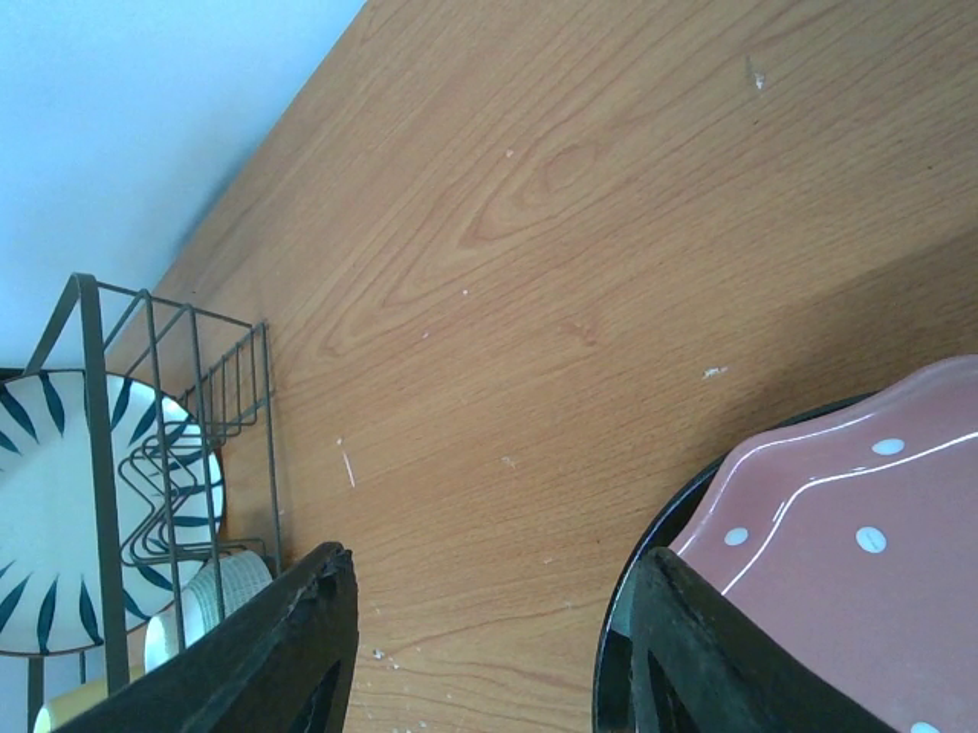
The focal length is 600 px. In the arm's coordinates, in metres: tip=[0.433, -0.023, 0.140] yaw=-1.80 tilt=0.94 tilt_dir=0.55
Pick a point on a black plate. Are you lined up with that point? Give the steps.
Black plate: pixel (613, 668)
Going straight down, the gripper lands at: (729, 515)
Offset right in the picture ≈ -0.049 m
Offset up in the picture ≈ -0.055 m
Picture right, in the arm's axes = (cos(yaw), sin(yaw)) = (cos(-1.80), sin(-1.80)) = (-0.227, -0.974)
Picture up, in the arm's axes = (-sin(yaw), cos(yaw)) = (0.974, -0.227)
Move = offset right × picture right + offset up × picture up = -0.049 × (-0.227, -0.974) + (-0.055) × (0.974, -0.227) = (-0.042, 0.060) m
New position = tip + move = (0.433, -0.023) + (-0.042, 0.060) = (0.391, 0.037) m
Length of the move = √((-0.042)² + 0.060²) = 0.073 m
Lined up (within 0.02 m)? 0.073 ≥ 0.02, so no
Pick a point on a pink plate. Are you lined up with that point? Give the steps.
Pink plate: pixel (830, 527)
Going straight down, the gripper lands at: (729, 515)
Offset right in the picture ≈ 0.021 m
Offset up in the picture ≈ -0.002 m
Picture right, in the arm's axes = (cos(yaw), sin(yaw)) = (cos(-1.80), sin(-1.80)) = (-0.227, -0.974)
Picture up, in the arm's axes = (-sin(yaw), cos(yaw)) = (0.974, -0.227)
Move = offset right × picture right + offset up × picture up = 0.021 × (-0.227, -0.974) + (-0.002) × (0.974, -0.227) = (-0.007, -0.020) m
New position = tip + move = (0.433, -0.023) + (-0.007, -0.020) = (0.426, -0.043) m
Length of the move = √((-0.007)² + (-0.020)²) = 0.021 m
Lined up (within 0.02 m)? 0.021 ≥ 0.02, so no
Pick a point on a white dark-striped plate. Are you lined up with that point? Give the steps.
White dark-striped plate: pixel (49, 548)
Going straight down, the gripper lands at: (729, 515)
Offset right in the picture ≈ -0.444 m
Offset up in the picture ≈ -0.053 m
Picture right, in the arm's axes = (cos(yaw), sin(yaw)) = (cos(-1.80), sin(-1.80)) = (-0.227, -0.974)
Picture up, in the arm's axes = (-sin(yaw), cos(yaw)) = (0.974, -0.227)
Move = offset right × picture right + offset up × picture up = -0.444 × (-0.227, -0.974) + (-0.053) × (0.974, -0.227) = (0.049, 0.444) m
New position = tip + move = (0.433, -0.023) + (0.049, 0.444) = (0.482, 0.421) m
Length of the move = √(0.049² + 0.444²) = 0.447 m
Lined up (within 0.02 m)? 0.447 ≥ 0.02, so no
